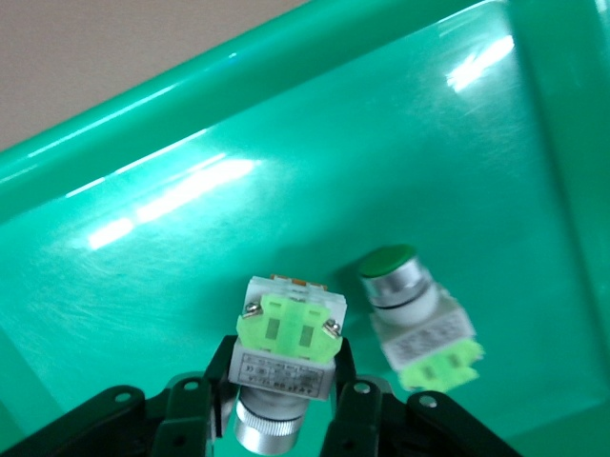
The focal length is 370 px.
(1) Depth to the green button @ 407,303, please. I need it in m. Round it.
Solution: 0.15 m
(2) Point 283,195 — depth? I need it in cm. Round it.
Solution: 17 cm
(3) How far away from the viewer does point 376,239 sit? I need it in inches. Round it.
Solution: 7 in
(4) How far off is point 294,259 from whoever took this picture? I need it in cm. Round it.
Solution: 17 cm
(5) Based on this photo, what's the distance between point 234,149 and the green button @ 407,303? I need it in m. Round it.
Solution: 0.10 m
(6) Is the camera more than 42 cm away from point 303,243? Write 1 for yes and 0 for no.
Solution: 0
